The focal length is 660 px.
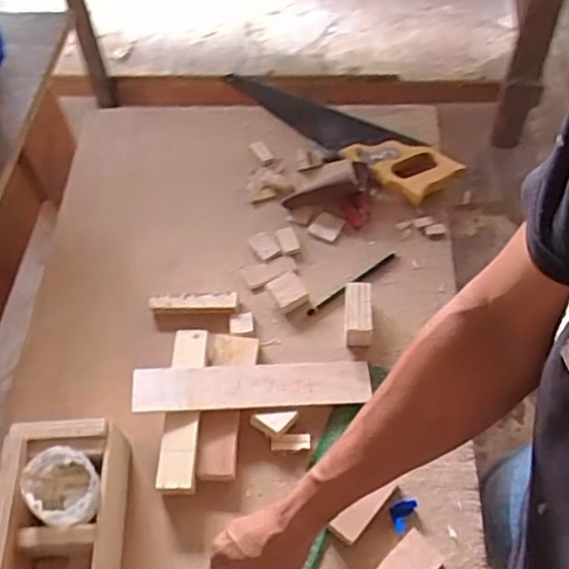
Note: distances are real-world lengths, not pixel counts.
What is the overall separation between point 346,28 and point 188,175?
162.9 cm

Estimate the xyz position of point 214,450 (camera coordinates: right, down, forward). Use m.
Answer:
(-0.074, 0.176, 0.685)

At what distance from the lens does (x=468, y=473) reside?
671 millimetres

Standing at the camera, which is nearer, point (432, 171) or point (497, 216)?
point (432, 171)

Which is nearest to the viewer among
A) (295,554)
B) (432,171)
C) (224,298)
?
(295,554)

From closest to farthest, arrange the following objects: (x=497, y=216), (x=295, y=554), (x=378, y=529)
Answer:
1. (x=295, y=554)
2. (x=378, y=529)
3. (x=497, y=216)

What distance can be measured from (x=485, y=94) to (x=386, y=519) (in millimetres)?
1539

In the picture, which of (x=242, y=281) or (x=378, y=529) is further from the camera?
(x=242, y=281)

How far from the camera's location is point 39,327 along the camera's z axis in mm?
805

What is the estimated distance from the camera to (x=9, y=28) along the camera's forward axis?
108.4 cm

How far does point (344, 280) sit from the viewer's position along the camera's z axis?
82.1 cm

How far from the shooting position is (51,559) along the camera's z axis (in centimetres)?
64.2

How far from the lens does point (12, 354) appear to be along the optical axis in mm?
1610

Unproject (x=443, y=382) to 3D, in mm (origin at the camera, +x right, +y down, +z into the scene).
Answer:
(112, 70, 458)

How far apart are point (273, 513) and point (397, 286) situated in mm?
355

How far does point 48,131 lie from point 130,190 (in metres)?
0.338

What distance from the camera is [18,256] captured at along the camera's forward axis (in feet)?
3.645

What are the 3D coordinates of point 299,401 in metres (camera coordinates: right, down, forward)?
(0.017, 0.130, 0.716)

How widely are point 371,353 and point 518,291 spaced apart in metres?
0.370

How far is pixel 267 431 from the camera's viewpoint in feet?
2.293

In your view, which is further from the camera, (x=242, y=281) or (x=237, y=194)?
(x=237, y=194)

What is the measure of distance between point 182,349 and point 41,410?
0.169 meters

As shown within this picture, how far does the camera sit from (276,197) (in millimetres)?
896
